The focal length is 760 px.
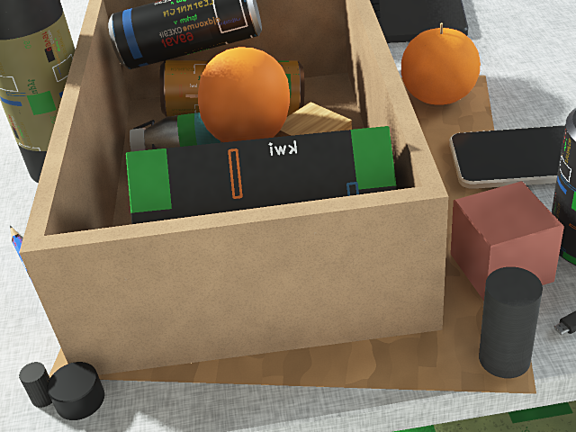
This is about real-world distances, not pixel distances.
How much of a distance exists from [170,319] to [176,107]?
0.872ft

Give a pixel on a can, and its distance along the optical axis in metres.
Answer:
[180, 29], 0.687 metres

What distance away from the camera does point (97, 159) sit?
634 millimetres

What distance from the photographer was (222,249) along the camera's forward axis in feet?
1.545

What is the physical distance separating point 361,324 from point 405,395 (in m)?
0.057

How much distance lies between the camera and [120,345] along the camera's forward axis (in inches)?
20.38

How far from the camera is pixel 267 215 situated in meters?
0.462

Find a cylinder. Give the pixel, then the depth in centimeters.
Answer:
[76,391], 50.0 centimeters

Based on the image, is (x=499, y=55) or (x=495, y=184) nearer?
(x=495, y=184)

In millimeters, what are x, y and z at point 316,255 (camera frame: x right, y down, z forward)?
(18, 25, 481)

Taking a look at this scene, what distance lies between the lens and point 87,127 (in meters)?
0.615

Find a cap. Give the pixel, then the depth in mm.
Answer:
(36,383), 504 mm

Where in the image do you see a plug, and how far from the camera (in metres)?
(566, 324), 0.521 metres

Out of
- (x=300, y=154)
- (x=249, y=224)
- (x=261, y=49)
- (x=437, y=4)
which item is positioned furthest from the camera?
(x=437, y=4)

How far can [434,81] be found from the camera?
714mm

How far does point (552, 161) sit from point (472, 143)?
0.071 meters

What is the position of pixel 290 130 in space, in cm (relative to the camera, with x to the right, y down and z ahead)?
(0.2, -7.4, 65.5)

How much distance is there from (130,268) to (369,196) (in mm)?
154

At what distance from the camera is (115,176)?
0.694 metres

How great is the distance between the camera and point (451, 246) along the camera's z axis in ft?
1.921

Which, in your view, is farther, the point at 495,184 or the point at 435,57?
the point at 435,57
